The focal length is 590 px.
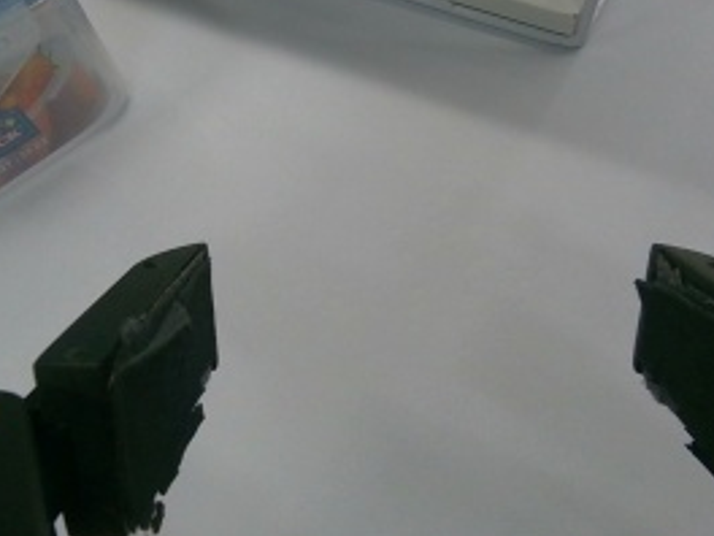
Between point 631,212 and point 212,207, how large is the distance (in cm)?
14.6

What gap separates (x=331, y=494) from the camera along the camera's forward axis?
0.167 metres

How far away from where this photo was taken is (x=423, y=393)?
0.578ft

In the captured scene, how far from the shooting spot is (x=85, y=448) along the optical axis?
6.8cm

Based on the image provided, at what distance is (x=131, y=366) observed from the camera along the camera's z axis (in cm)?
7.0

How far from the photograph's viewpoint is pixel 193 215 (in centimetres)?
21.2

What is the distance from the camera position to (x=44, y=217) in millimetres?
217

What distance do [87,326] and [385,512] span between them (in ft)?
0.378

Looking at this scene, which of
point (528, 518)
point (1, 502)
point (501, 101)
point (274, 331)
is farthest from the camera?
point (501, 101)

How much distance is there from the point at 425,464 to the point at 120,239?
129mm

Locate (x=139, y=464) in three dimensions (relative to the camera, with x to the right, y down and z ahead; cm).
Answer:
(-2.6, 2.3, 7.1)

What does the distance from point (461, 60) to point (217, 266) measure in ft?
0.408

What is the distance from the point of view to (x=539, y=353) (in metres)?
0.178

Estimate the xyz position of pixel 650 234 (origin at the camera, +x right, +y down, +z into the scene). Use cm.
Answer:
(9.7, -1.1, 19.1)

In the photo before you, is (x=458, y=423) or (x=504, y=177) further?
(x=504, y=177)

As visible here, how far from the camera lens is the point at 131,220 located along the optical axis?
21.3 cm

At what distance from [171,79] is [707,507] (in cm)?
23.7

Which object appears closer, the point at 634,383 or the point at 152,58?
the point at 634,383

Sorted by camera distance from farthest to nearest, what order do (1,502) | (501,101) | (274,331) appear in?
1. (501,101)
2. (274,331)
3. (1,502)

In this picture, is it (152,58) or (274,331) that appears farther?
(152,58)

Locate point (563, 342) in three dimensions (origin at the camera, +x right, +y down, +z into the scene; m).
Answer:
(0.063, 0.023, 0.178)

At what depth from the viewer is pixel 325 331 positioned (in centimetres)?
18.8

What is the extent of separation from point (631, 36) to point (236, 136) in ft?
0.530
